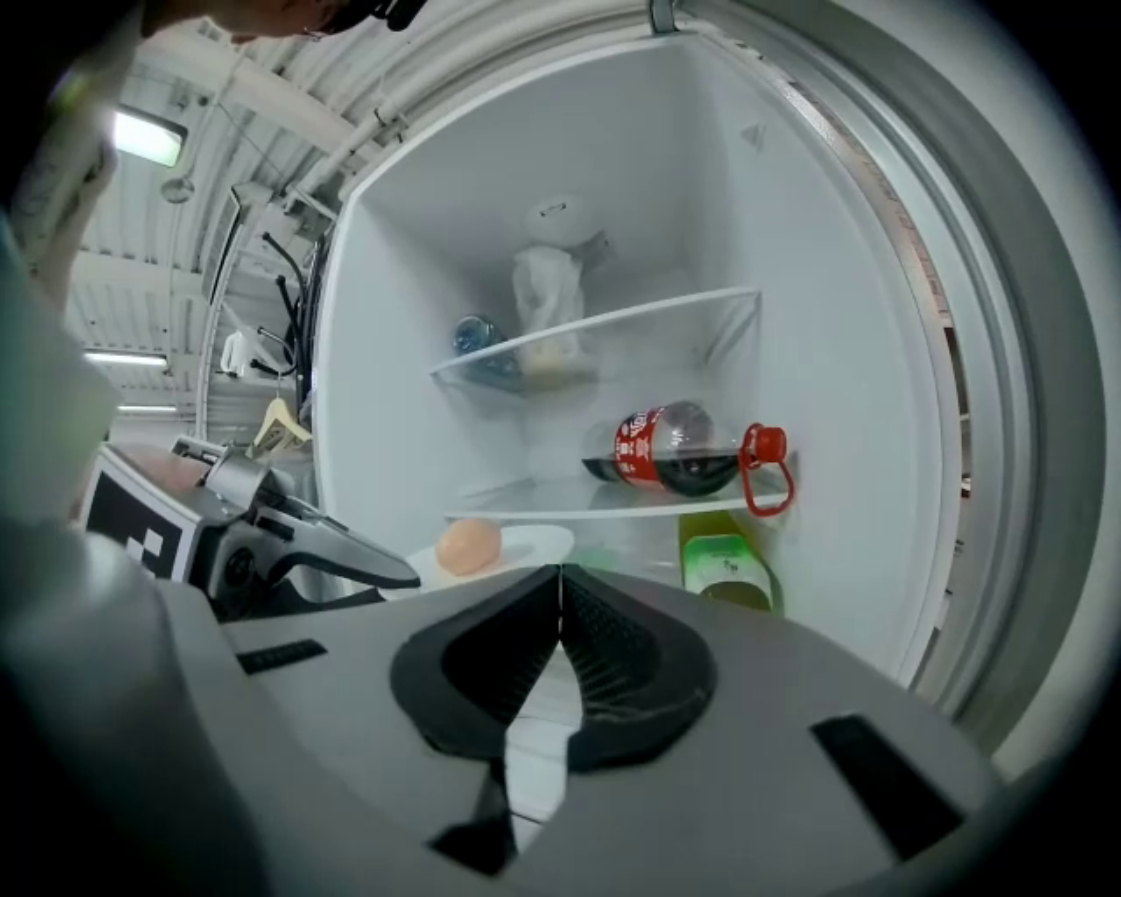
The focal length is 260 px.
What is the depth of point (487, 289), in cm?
45.2
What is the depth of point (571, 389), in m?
0.565
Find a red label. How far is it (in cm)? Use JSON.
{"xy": [636, 431], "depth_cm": 29.7}
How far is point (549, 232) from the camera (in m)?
0.336
